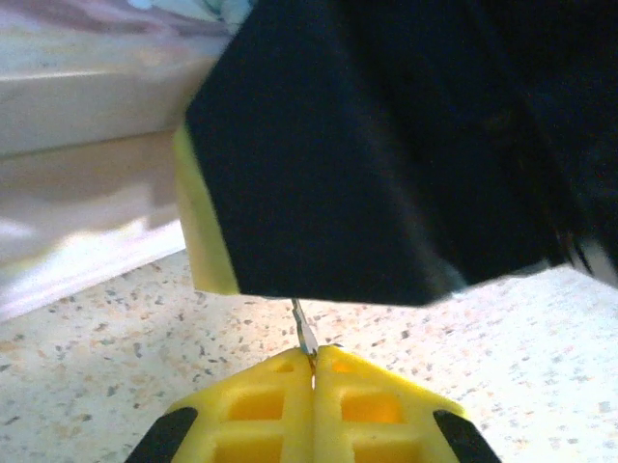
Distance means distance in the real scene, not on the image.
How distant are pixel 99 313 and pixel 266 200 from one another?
92 millimetres

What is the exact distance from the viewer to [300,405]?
2.54 inches

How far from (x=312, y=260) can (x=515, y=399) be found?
0.154 meters

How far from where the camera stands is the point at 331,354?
8.5 cm

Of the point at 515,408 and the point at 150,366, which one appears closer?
the point at 150,366

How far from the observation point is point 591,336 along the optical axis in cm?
20.8

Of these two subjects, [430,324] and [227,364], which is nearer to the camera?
[227,364]

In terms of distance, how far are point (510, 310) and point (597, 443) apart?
0.214 feet

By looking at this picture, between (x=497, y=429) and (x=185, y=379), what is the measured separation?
0.414 feet

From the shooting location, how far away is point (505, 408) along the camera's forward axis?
0.160 meters

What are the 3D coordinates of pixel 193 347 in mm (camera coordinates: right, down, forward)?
(-39, 40, 128)

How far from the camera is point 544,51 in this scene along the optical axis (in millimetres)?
34

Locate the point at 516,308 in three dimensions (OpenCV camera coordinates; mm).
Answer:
(110, 41, 199)

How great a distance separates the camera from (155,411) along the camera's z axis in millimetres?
113

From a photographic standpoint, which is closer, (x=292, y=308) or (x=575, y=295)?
(x=292, y=308)

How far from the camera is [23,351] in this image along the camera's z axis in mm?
110

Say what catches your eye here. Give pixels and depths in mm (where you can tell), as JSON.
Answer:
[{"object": "speckled desk", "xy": [520, 357], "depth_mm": 180}, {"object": "thin silvery key", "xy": [306, 327]}, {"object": "dark yellow-edged block", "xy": [386, 174]}]

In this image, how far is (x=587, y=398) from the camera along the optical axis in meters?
0.180
